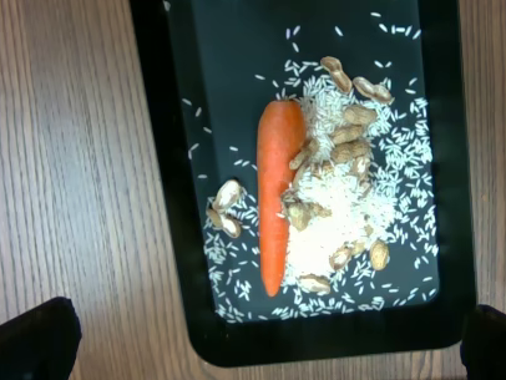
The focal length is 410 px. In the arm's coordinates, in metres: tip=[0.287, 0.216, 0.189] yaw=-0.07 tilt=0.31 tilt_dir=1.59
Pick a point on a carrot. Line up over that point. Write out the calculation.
Carrot: pixel (283, 128)
Spot straight below the gripper: (278, 193)
Error right in the image ≈ 0.002 m
Error up in the image ≈ 0.042 m
Image right, in the arm's axes = (cos(yaw), sin(yaw)) = (cos(-0.07), sin(-0.07)) = (0.998, -0.070)
Image up, in the arm's axes = (-sin(yaw), cos(yaw)) = (0.070, 0.998)
Move = error right × image right + error up × image up = 0.002 × (0.998, -0.070) + 0.042 × (0.070, 0.998) = (0.005, 0.042) m
Goal = tip + move = (0.287, 0.216) + (0.005, 0.042) = (0.292, 0.258) m
Length of the move = √(0.005² + 0.042²) = 0.042 m
Lined up to begin with (within 0.02 m)? 0.042 ≥ 0.02, so no
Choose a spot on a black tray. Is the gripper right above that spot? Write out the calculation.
Black tray: pixel (421, 327)
Spot straight below the gripper: (278, 193)
Error right in the image ≈ 0.106 m
Error up in the image ≈ -0.101 m
Image right, in the arm's axes = (cos(yaw), sin(yaw)) = (cos(-0.07), sin(-0.07)) = (0.998, -0.070)
Image up, in the arm's axes = (-sin(yaw), cos(yaw)) = (0.070, 0.998)
Move = error right × image right + error up × image up = 0.106 × (0.998, -0.070) + (-0.101) × (0.070, 0.998) = (0.099, -0.108) m
Goal = tip + move = (0.287, 0.216) + (0.099, -0.108) = (0.386, 0.108) m
Length of the move = √(0.099² + (-0.108)²) = 0.147 m
Lined up (within 0.02 m)? 0.147 ≥ 0.02, so no
